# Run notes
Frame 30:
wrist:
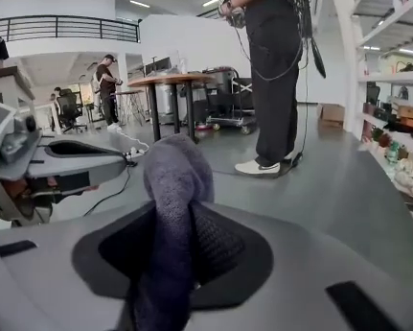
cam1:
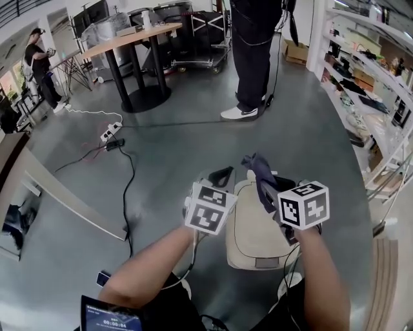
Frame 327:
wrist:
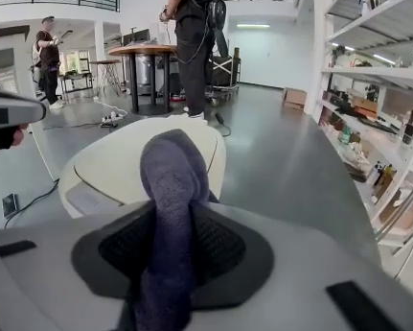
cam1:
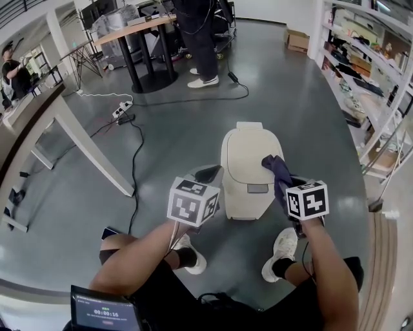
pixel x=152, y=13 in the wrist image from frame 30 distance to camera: 3.93 m
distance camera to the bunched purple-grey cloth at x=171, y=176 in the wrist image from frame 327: 0.11 m
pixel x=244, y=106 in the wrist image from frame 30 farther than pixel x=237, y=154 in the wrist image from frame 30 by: 1.04 m
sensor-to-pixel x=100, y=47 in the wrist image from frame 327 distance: 2.82 m
